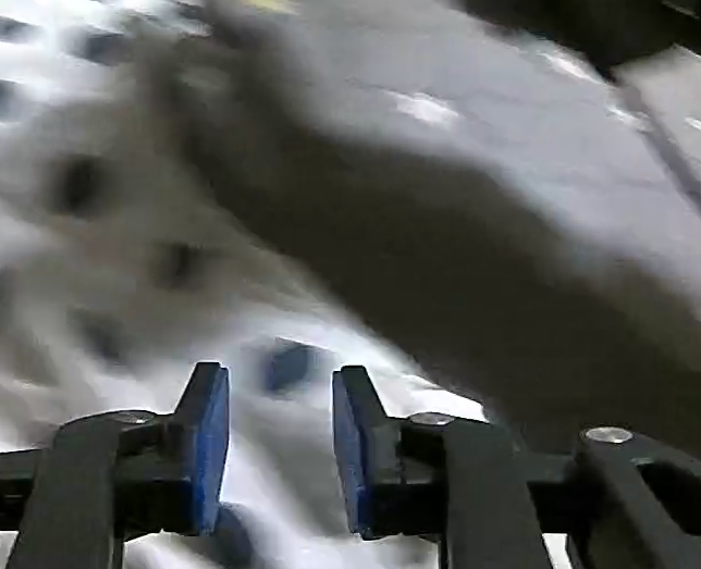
Q: Of pixel (317,339) and pixel (565,257), which sits deeper in the scene?
(A) pixel (565,257)
(B) pixel (317,339)
A: A
Q: Which one's further back, pixel (454,318) or pixel (240,519)?
(A) pixel (454,318)
(B) pixel (240,519)
A: A
Q: Estimate the distance that separates pixel (317,339) and pixel (86,217).
(A) 6.4 inches
(B) 1.9 inches
(C) 11.5 inches
(D) 3.5 inches
A: D
Q: Please tell me the depth of pixel (388,558) as seen from the camera.
(A) 7.8 inches
(B) 4.3 inches
A: A
Q: What's the depth of pixel (351,62) in this frame?
(A) 14.0 inches
(B) 7.7 inches
(C) 4.2 inches
(D) 2.3 inches
A: A
Q: Find the distance between pixel (454,318) and pixel (240,519).
(A) 4.0 inches
(B) 1.9 inches
A: A
Q: Give an estimate of the distance between pixel (565,257) and pixel (388,558).
(A) 1.7 inches
(B) 5.6 inches
(C) 0.9 inches
(D) 3.1 inches
A: B
